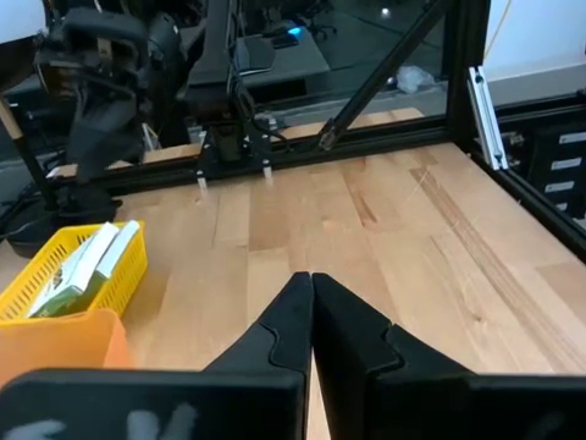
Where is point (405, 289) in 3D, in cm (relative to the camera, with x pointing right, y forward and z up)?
(10.9, 39.1, -6.7)

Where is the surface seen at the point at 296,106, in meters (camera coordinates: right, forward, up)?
(0.006, 0.919, 0.261)

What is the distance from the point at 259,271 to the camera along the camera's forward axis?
1.440ft

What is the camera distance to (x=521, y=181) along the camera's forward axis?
523 millimetres

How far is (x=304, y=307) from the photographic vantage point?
8.3cm

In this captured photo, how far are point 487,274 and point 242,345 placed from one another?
385 mm

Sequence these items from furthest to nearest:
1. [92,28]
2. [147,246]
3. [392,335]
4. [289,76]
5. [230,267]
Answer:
1. [289,76]
2. [147,246]
3. [230,267]
4. [92,28]
5. [392,335]

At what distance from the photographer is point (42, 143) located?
2818mm

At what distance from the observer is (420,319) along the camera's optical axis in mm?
357

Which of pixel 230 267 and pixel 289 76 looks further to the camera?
pixel 289 76

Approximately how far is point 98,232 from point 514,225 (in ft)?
1.458

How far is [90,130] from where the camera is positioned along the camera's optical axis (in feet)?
1.103

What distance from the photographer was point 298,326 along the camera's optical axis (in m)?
0.073

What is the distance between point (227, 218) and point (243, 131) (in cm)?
15.2

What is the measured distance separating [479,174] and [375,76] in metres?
0.200

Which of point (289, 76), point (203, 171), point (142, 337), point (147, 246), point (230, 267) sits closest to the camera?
point (142, 337)

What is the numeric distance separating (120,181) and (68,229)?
20.4 centimetres

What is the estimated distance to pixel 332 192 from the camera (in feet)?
1.853

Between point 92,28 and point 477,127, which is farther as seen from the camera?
point 477,127

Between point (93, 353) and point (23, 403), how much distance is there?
355mm

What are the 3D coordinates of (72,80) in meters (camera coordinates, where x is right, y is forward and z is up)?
(-0.192, 0.332, 0.122)

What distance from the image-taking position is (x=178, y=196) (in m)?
0.614
